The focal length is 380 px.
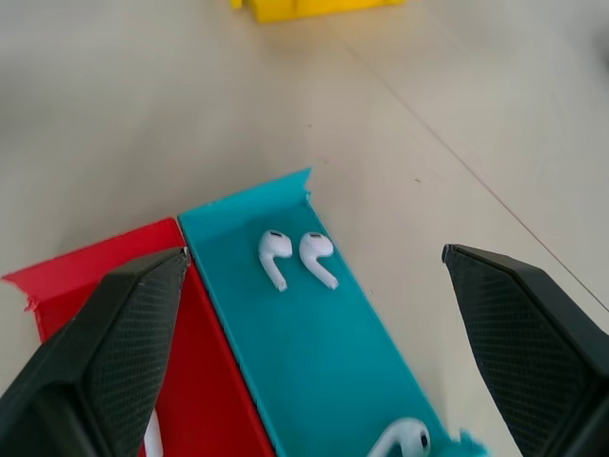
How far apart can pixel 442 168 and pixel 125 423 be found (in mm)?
270

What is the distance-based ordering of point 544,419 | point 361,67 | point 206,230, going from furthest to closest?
point 361,67
point 206,230
point 544,419

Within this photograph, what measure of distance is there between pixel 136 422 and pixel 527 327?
74 mm

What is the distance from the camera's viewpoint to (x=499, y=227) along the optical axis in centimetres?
26.7

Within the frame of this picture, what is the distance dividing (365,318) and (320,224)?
6.6cm

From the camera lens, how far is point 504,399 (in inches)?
2.92

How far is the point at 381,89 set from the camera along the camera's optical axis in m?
0.310

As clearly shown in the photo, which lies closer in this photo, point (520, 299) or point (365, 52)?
point (520, 299)

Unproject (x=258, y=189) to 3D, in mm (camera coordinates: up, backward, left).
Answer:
(22, -216, 24)

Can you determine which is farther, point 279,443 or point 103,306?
point 279,443

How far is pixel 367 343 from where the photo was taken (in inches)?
8.24

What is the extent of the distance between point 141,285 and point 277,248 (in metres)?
0.146

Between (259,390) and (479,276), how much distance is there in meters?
0.134

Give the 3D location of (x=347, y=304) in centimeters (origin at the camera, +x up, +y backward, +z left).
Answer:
(-4.5, -22.1, -2.8)

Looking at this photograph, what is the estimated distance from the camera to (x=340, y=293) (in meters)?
0.224

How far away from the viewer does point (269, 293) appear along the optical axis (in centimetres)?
21.6

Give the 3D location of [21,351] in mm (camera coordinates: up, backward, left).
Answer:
(-61, -182, 137)

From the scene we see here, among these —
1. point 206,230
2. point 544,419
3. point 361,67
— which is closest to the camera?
point 544,419

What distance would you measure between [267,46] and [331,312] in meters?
0.226

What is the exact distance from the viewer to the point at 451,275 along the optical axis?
100mm

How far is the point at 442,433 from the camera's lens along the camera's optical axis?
0.184 meters

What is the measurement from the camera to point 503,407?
2.93 inches

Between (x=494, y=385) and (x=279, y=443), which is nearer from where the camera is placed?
(x=494, y=385)
